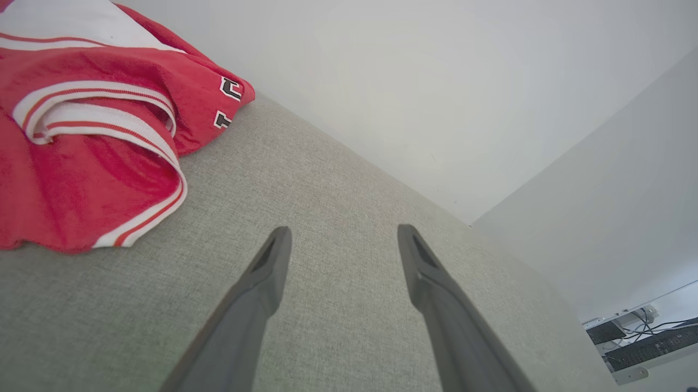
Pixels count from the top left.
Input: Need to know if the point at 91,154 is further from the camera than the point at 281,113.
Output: nope
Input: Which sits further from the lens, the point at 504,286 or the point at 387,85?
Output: The point at 387,85 is farther.
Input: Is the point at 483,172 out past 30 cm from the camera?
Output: yep
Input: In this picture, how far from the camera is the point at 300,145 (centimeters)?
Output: The camera is 33.0 cm from the point at 300,145.
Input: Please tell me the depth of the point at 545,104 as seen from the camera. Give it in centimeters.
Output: I'd estimate 57.9 cm.
